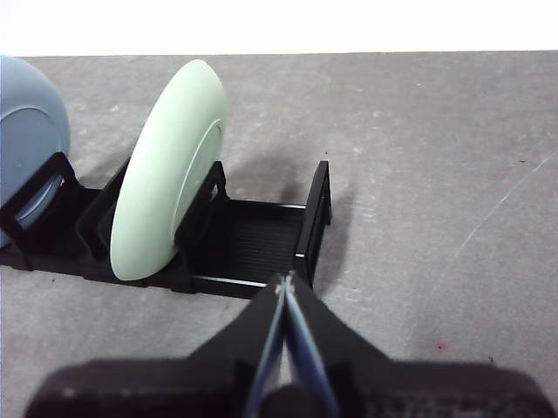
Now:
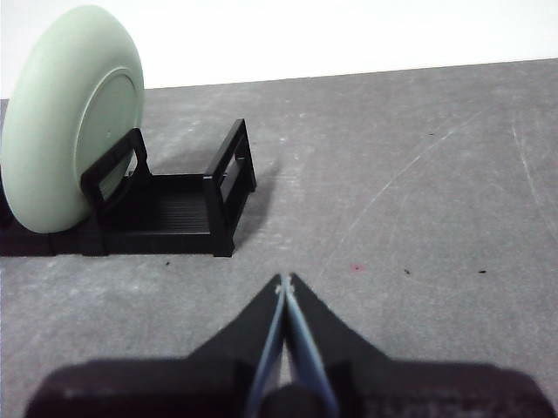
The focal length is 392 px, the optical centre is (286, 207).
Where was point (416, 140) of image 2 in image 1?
[505, 169]
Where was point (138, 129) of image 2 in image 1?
[219, 162]
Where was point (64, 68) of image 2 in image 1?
[168, 158]
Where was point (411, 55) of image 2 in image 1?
[503, 34]
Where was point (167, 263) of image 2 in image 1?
hidden
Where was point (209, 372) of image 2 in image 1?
on the gripper
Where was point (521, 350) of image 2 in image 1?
out of view
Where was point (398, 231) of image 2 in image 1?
[483, 302]
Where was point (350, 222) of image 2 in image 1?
[431, 282]
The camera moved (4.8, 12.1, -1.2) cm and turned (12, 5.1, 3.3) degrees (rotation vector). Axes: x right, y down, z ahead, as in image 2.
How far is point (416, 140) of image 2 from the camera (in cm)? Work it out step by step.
Same point in image 1: (505, 169)
Lens distortion: small
Corrected for the turn = (505, 169) rotated by (-12, -5.1, -3.3) degrees = (461, 240)
Parallax in y = 240 - 140 = 100 px
Pixels from centre = 240 - 207 = 33 px
Depth = (focal length · move down - pixels from centre · move ahead) / parallax = (392 · 12.1 - 33 · (-1.2)) / 100 = (4743.2 - (-39.6)) / 100 = 4782.8 / 100 = 47.8 cm
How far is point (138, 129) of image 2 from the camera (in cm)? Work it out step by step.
Same point in image 1: (219, 162)
Lens distortion: small
Corrected for the turn = (219, 162) rotated by (-12, -5.1, -3.3) degrees = (182, 249)
Parallax in y = 249 - 129 = 120 px
Pixels from centre = 249 - 207 = 42 px
Depth = (focal length · move down - pixels from centre · move ahead) / parallax = (392 · 12.1 - 42 · (-1.2)) / 120 = (4743.2 - (-50.4)) / 120 = 4793.6 / 120 = 39.9 cm
